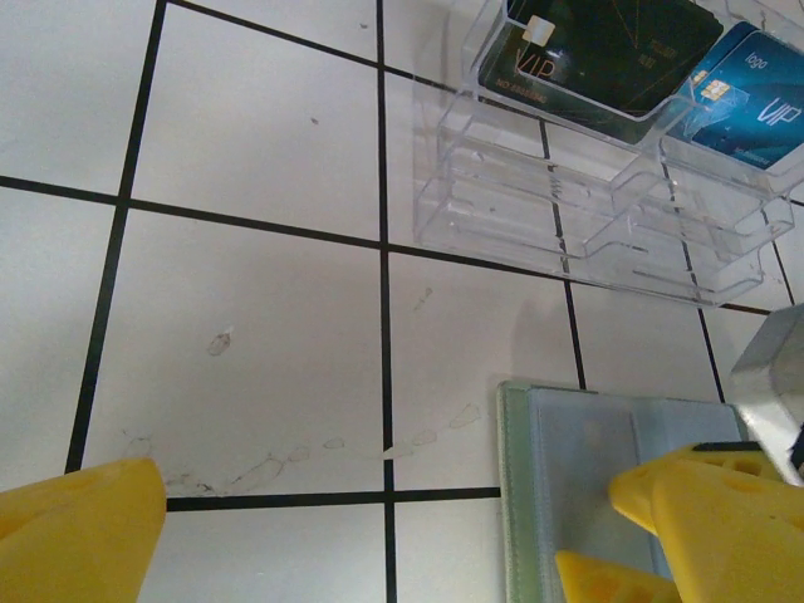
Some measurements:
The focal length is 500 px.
To line the hand up with the bright blue credit card at pixel (749, 119), how far left or right, and how far up or down? A rough figure will do.
right 165 millimetres / up 47 millimetres

How far in front of the tool tip does the bright blue credit card at pixel (749, 119) sit along the approach axis, ignoring sideways offset? A rough figure will do.
182 millimetres

